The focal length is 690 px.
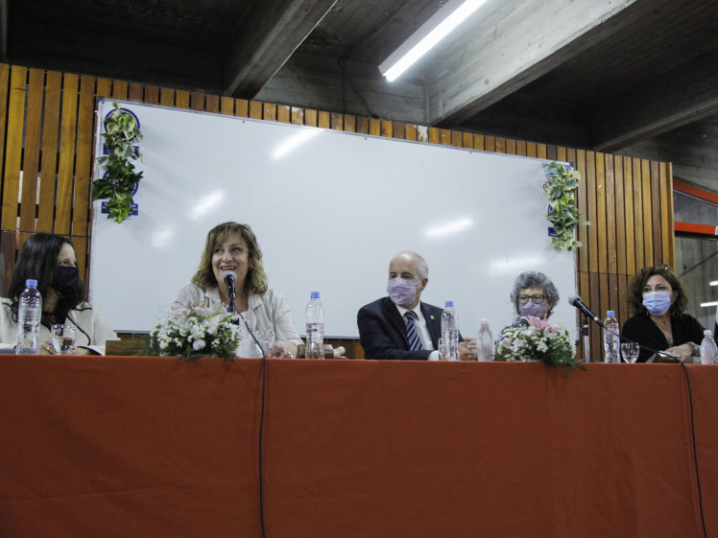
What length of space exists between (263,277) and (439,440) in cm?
151

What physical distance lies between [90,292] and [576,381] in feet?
11.0

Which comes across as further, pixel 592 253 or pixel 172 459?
pixel 592 253

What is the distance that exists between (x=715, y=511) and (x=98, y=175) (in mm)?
4050

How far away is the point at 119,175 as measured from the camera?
15.4 ft

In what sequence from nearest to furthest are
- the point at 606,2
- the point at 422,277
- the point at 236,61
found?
the point at 422,277, the point at 606,2, the point at 236,61

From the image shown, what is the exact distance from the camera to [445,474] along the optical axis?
2.10 meters

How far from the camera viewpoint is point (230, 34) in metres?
6.08

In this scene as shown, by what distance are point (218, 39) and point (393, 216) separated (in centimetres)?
227

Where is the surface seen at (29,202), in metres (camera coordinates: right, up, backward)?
(-2.16, 0.43, -4.52)

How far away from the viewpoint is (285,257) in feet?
17.3

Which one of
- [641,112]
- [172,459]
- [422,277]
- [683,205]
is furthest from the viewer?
[683,205]

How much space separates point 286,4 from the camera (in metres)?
4.72

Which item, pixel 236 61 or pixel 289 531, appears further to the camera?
pixel 236 61

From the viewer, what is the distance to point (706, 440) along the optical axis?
8.58 ft

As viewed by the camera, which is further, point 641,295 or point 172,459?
point 641,295

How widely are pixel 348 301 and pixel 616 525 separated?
329cm

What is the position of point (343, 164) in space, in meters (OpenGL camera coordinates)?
(-0.13, 0.85, -5.59)

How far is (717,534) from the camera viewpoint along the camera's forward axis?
8.30 ft

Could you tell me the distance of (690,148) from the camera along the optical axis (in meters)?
8.46

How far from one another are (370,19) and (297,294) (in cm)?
254

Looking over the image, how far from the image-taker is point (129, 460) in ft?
5.68

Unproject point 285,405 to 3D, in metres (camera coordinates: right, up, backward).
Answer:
(-0.20, -0.38, -1.93)
